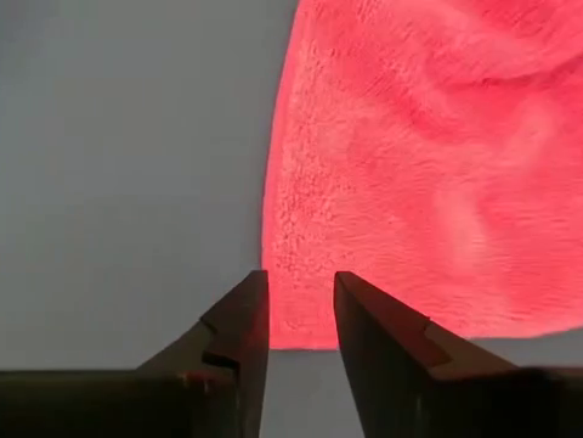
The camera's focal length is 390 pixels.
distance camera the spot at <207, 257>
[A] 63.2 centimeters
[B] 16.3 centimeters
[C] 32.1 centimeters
[B] 16.3 centimeters
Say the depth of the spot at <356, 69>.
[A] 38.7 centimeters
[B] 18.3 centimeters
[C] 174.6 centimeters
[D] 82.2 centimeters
[B] 18.3 centimeters
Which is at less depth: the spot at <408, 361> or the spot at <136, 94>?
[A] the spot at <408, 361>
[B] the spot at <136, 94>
[A] the spot at <408, 361>
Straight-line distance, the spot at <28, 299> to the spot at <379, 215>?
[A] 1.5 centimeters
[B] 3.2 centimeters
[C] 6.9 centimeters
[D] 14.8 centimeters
[D] 14.8 centimeters
